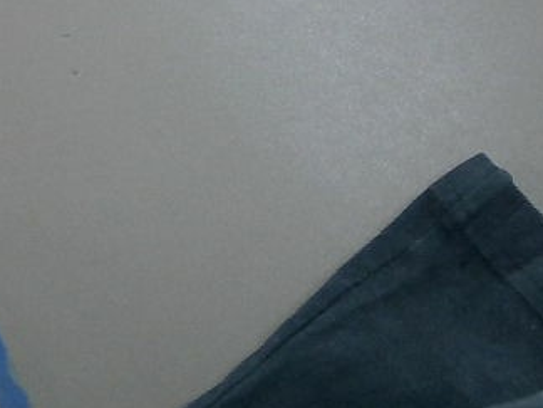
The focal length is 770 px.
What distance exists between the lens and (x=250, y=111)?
0.996 feet

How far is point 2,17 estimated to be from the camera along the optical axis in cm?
35.1

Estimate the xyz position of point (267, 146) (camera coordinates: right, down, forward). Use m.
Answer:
(-0.002, -0.022, 0.296)

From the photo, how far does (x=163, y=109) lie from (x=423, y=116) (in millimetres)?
104

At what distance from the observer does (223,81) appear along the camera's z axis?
0.31 metres

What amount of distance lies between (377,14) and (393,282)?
115 mm

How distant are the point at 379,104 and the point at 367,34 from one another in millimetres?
34

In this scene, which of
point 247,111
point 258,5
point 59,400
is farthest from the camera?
point 258,5

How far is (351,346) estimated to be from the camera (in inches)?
10.00

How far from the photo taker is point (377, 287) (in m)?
0.26

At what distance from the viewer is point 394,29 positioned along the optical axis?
30.5 cm

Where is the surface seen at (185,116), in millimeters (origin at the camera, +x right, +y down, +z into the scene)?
(-34, -35, 309)

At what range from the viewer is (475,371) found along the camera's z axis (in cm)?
24.3

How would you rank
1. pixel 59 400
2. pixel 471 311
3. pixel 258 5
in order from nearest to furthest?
1. pixel 471 311
2. pixel 59 400
3. pixel 258 5

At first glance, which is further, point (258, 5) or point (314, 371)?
point (258, 5)

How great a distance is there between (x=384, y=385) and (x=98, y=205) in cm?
12.8

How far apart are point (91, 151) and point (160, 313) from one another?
75 millimetres

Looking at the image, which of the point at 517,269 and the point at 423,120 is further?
the point at 423,120

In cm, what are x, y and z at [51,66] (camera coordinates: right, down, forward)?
(-9.4, -5.9, 33.4)

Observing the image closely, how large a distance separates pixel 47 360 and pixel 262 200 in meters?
0.09

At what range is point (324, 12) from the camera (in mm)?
316

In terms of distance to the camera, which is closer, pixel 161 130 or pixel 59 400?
pixel 59 400

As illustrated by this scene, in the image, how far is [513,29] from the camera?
294 mm
